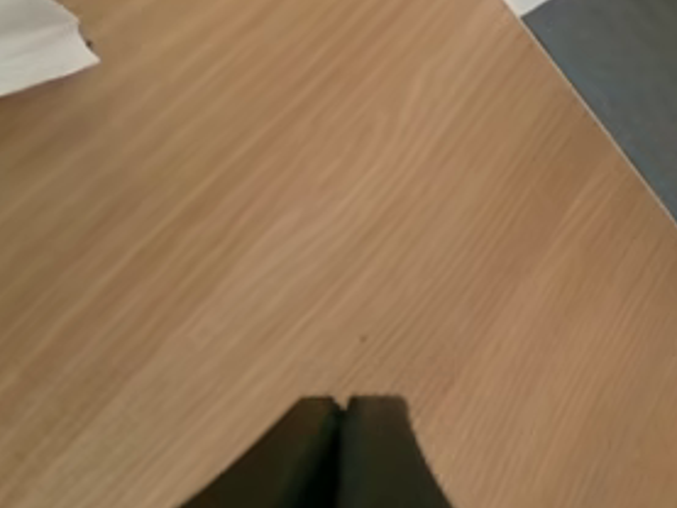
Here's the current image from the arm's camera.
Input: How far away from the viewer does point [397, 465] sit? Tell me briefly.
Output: That's 9.8 cm.
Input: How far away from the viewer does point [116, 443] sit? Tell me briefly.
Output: That's 26.7 cm.
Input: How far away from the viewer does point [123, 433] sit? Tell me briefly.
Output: That's 26.8 cm.
